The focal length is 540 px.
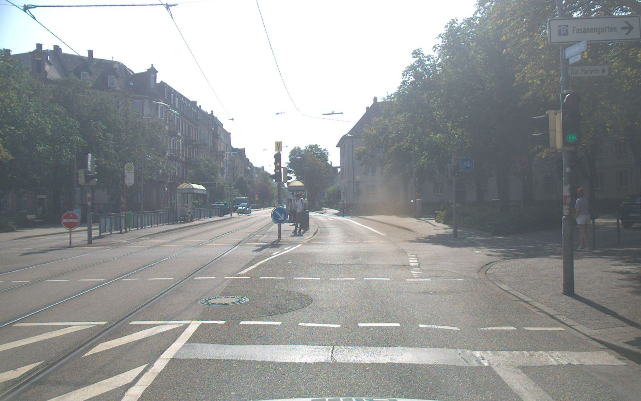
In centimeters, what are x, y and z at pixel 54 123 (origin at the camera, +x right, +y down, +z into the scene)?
(-1893, -492, 3757)

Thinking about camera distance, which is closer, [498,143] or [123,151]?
[498,143]

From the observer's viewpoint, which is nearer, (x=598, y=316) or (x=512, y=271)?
(x=598, y=316)

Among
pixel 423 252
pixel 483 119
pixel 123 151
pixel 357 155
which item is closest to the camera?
pixel 423 252

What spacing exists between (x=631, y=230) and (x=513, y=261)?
12219mm

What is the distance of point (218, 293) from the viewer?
8.97m

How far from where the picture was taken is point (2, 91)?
30.7 metres

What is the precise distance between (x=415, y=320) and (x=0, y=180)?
46.9 m

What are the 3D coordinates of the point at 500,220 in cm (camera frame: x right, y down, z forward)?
(813, 102, 2507)

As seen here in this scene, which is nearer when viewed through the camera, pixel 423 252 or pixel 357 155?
pixel 423 252

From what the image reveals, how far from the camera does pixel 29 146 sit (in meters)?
35.3

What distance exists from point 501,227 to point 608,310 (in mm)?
17460

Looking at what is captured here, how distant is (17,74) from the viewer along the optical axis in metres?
36.4

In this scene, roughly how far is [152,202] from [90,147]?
89.8ft

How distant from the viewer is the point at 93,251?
1839cm

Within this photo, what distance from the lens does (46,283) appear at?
10.6 m

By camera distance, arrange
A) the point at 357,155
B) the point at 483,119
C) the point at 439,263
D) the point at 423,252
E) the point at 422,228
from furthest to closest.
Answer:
the point at 357,155 → the point at 422,228 → the point at 483,119 → the point at 423,252 → the point at 439,263

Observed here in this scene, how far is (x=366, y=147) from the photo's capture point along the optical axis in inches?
2848

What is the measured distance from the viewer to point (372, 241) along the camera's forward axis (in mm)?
20919

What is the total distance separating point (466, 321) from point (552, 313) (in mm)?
1431

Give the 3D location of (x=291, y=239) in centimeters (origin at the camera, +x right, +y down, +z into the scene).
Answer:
(-133, 157, 2108)

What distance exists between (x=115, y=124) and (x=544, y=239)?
42684 mm

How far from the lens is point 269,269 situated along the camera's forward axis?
12.2m
